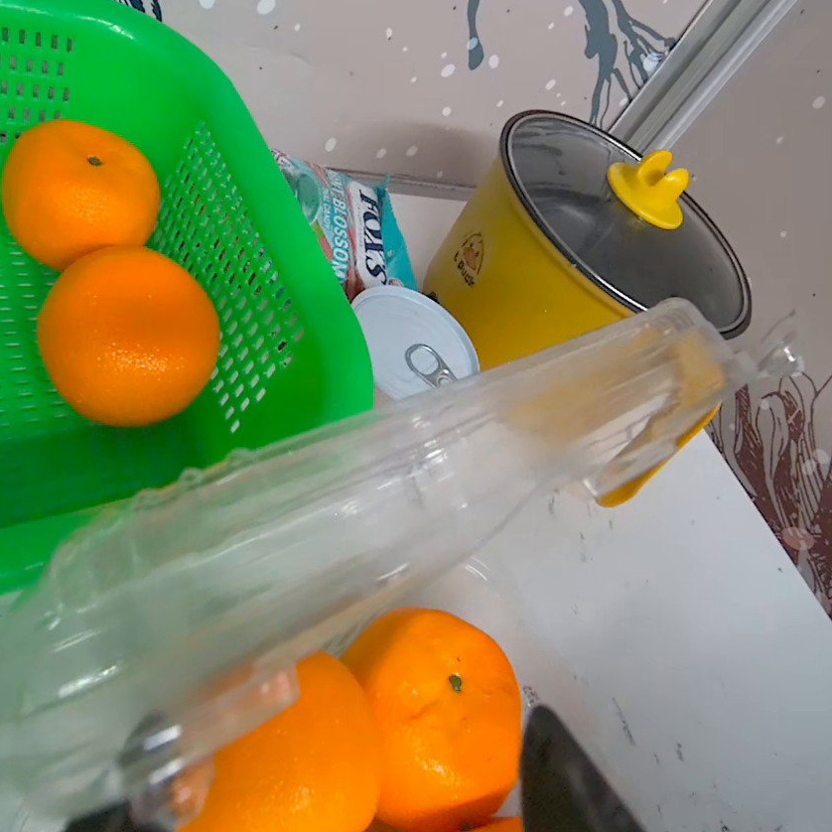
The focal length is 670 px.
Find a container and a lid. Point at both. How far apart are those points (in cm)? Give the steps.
Container: pixel (556, 261), depth ≈ 33.8 cm
Lid: pixel (641, 261), depth ≈ 34.8 cm
Offset in the image plane ≈ 4.7 cm
Depth offset = 34.8 - 33.8 = 1.0 cm
Distance = sqrt(offset in the image plane^2 + depth offset^2) = sqrt(4.7^2 + 1.0^2) = 4.8 cm
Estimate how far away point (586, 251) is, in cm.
33.9
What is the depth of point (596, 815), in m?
0.073
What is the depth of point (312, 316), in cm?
27.4
